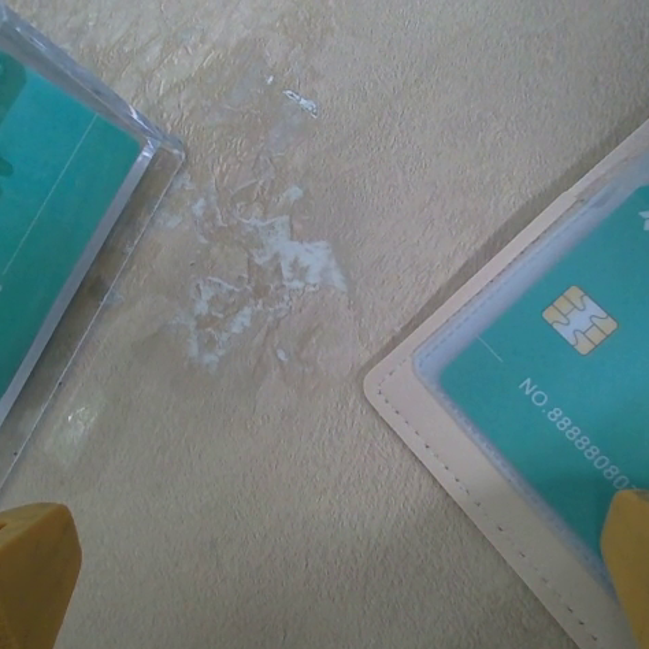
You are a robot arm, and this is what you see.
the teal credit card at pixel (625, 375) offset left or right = Right by 5.3 centimeters.
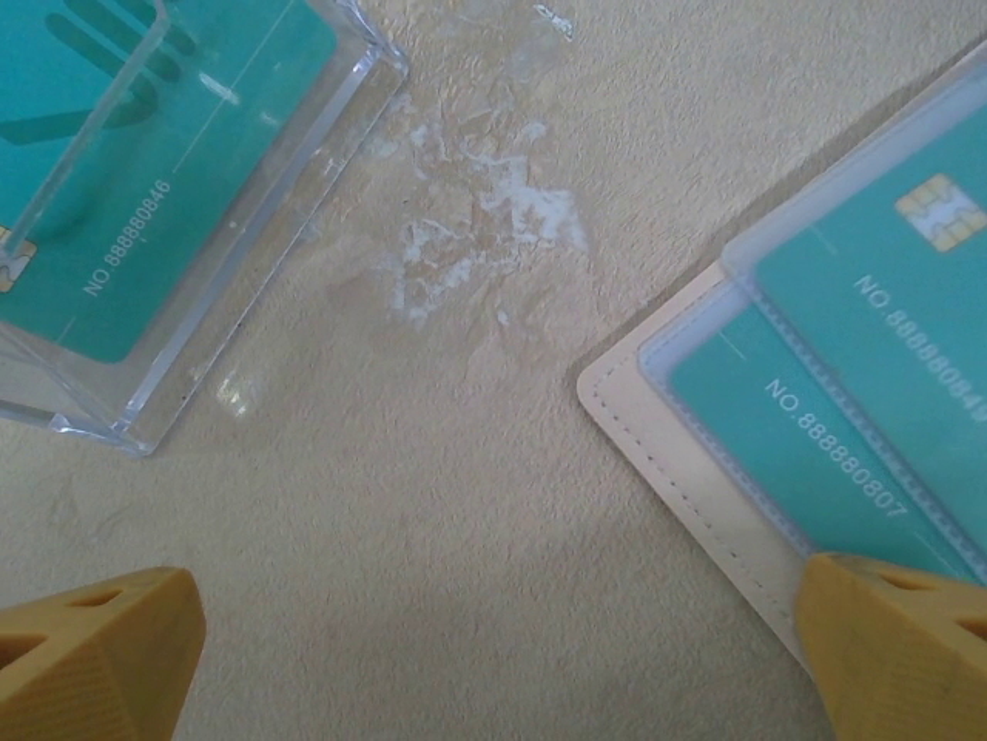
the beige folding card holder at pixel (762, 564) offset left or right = Right by 4.5 centimeters.
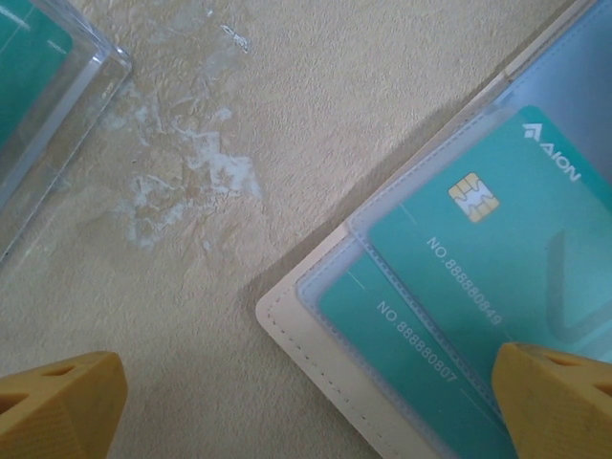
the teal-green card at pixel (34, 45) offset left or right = Left by 7.4 centimeters.
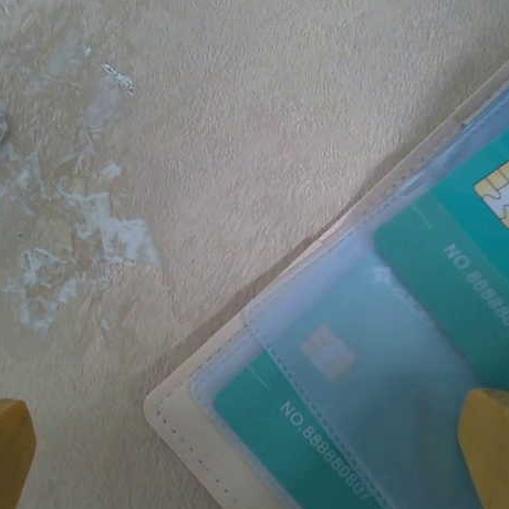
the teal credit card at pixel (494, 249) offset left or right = Right by 5.2 centimeters.
